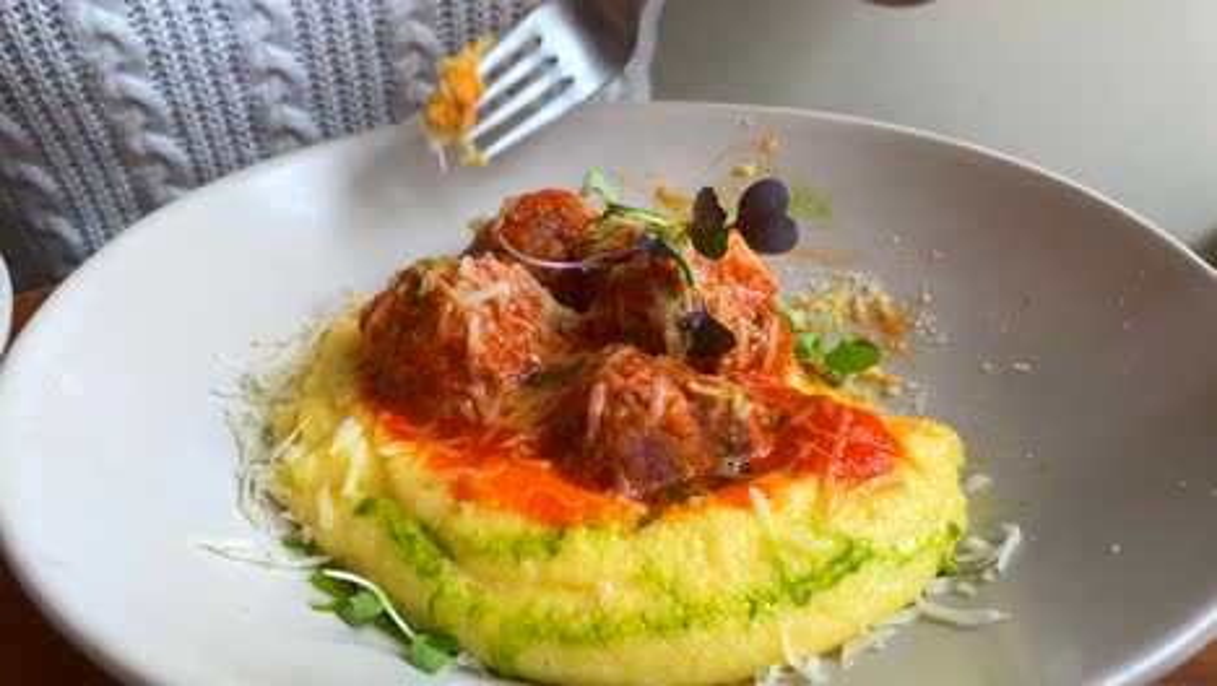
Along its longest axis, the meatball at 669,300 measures 4.5 centimeters.
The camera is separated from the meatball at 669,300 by 45.7 centimeters.
